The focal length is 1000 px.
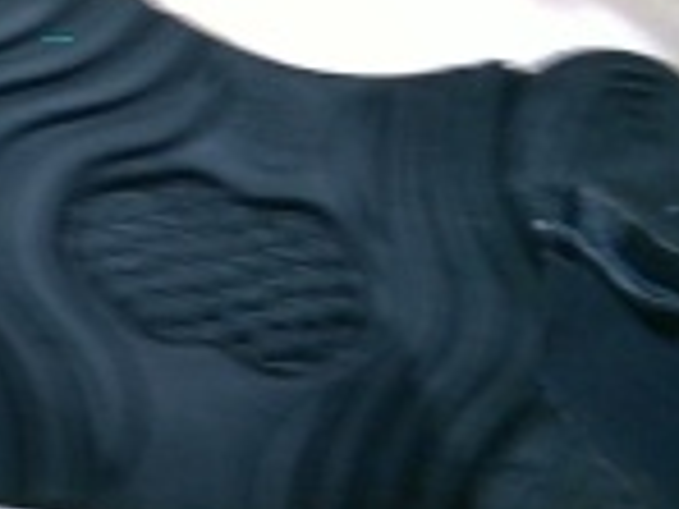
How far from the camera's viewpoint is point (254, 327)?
0.361 ft

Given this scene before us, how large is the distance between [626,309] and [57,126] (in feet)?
0.20

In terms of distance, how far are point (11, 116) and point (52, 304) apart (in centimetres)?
2.3

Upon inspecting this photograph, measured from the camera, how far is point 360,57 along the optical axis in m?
0.22

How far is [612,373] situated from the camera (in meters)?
0.09

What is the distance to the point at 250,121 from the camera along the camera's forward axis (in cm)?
11.4

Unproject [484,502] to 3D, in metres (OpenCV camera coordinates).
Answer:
(0.013, 0.024, 0.108)

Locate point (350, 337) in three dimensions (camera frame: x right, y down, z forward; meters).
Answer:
(0.001, 0.009, 0.110)

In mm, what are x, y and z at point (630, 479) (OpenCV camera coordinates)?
(23, 18, 93)

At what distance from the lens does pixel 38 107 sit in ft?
0.36

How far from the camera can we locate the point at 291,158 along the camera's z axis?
11.3 cm

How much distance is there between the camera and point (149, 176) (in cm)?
11.0

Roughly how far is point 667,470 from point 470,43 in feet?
0.47

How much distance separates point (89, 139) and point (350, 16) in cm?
12.3

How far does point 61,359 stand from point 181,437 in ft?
0.06

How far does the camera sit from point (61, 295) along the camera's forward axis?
0.11m

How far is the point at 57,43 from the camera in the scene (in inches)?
4.36

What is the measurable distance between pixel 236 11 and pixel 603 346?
149 millimetres
